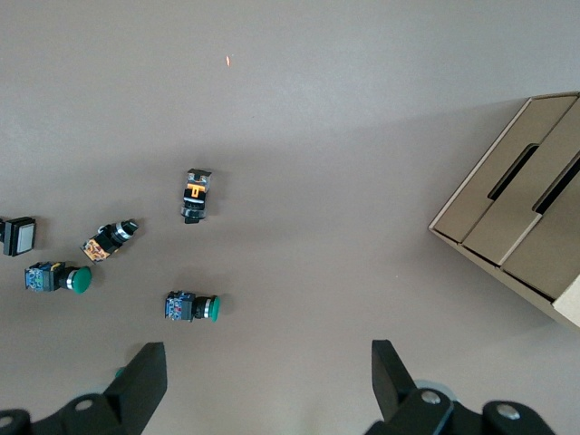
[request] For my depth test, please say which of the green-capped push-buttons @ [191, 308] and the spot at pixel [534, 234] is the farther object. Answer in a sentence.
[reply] Between the green-capped push-buttons @ [191, 308] and the spot at pixel [534, 234], the object deeper in the scene is the green-capped push-buttons @ [191, 308].
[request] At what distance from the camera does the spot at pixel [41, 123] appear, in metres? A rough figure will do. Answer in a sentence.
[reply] Looking through the camera, the spot at pixel [41, 123] is about 0.47 metres away.
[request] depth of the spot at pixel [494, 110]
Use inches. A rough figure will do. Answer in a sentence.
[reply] The z-distance from the camera to the spot at pixel [494, 110] is 20 inches.
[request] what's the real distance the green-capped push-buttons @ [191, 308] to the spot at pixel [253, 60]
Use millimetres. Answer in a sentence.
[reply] The distance separating the green-capped push-buttons @ [191, 308] and the spot at pixel [253, 60] is roughly 370 millimetres.
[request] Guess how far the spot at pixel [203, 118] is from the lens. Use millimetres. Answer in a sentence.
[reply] In camera coordinates, the spot at pixel [203, 118] has a depth of 486 millimetres.
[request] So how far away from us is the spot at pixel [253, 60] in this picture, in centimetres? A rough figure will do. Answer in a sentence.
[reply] In this image, the depth of the spot at pixel [253, 60] is roughly 47 centimetres.
